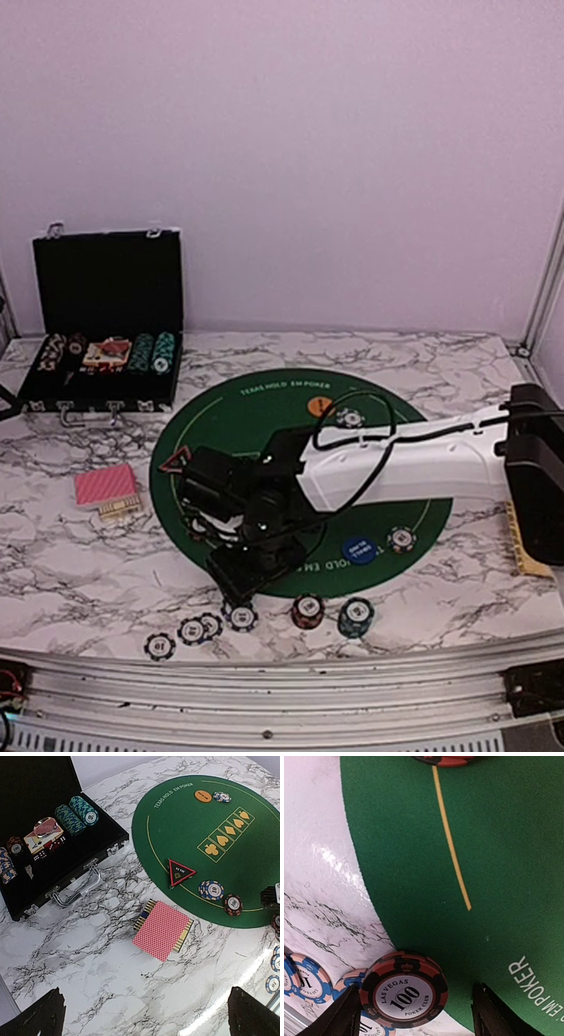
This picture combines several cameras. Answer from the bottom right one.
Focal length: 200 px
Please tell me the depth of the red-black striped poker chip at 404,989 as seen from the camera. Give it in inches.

3.2 inches

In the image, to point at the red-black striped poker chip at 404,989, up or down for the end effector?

up

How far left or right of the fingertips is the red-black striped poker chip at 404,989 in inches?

0.2 inches to the left

